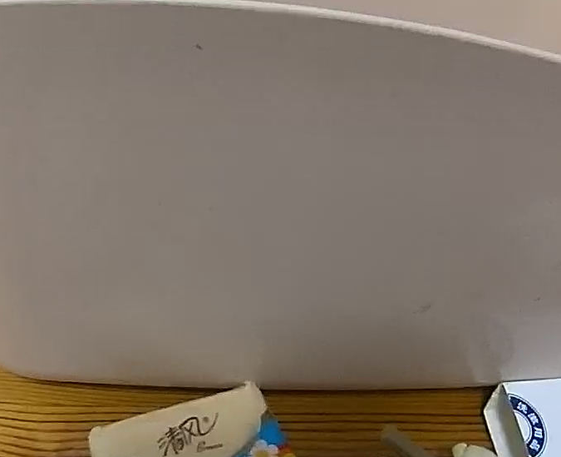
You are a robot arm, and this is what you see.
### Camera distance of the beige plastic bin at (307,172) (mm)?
Roughly 116 mm.

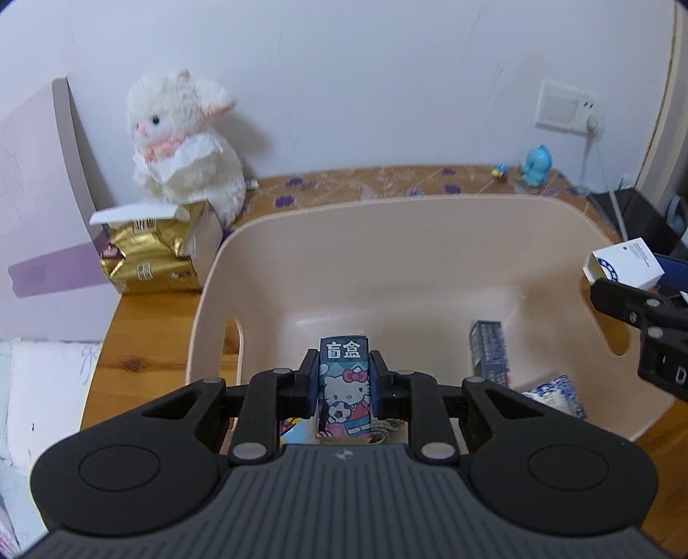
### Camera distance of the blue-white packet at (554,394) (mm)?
Roughly 214 mm.

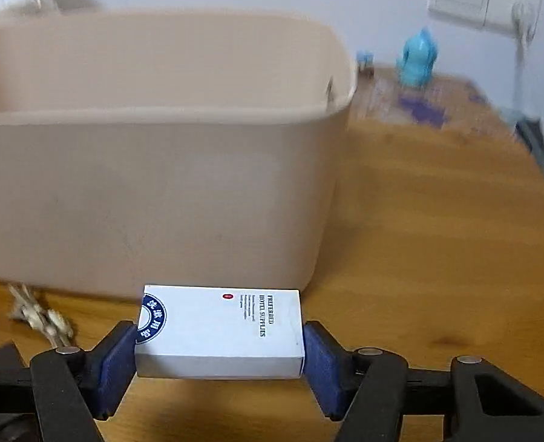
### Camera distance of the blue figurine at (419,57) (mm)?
Roughly 531 mm.

